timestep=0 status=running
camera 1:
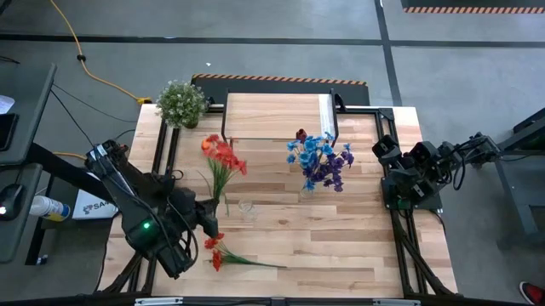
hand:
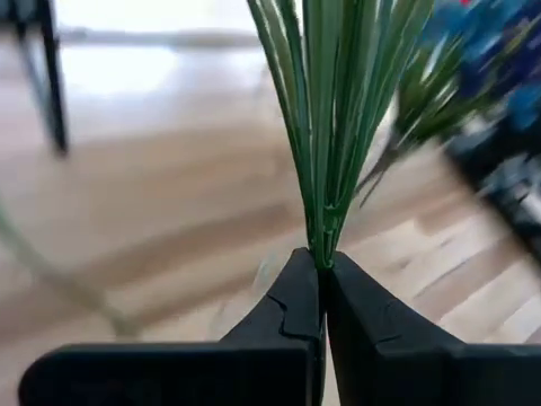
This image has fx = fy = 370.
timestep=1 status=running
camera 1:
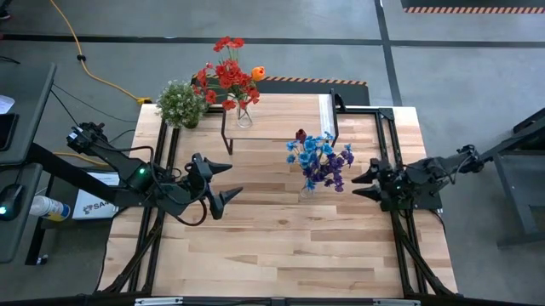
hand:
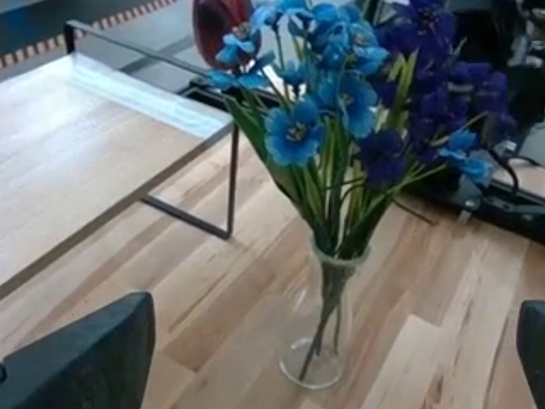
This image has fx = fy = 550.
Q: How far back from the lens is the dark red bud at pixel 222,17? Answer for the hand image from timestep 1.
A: Roughly 0.298 metres.
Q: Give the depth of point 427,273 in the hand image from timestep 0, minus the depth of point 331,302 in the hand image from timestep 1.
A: 0.100 metres.
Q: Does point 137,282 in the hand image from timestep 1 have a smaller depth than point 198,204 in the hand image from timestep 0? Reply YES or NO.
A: NO.
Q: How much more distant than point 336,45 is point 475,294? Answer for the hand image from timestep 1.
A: Roughly 0.307 metres.
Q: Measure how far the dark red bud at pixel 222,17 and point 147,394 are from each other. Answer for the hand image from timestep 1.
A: Roughly 0.304 metres.
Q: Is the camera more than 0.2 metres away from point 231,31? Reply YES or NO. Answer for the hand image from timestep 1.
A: YES.
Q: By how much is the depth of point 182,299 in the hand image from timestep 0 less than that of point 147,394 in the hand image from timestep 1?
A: 0.079 metres.
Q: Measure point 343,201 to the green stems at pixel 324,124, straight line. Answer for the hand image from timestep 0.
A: Roughly 0.021 metres.
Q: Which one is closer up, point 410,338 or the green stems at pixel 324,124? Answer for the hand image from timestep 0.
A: Point 410,338.
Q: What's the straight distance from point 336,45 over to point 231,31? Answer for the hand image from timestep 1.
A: Roughly 0.057 metres.
